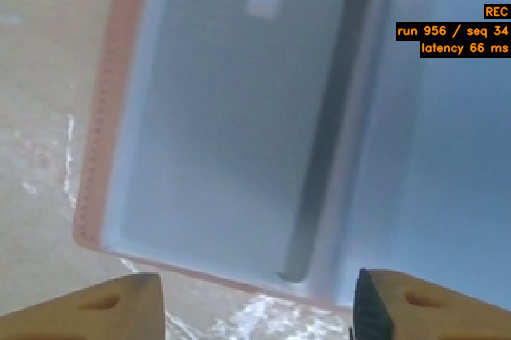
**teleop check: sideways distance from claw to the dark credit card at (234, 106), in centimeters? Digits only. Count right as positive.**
-0.8

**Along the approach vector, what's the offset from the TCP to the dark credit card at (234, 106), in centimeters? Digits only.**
7.2

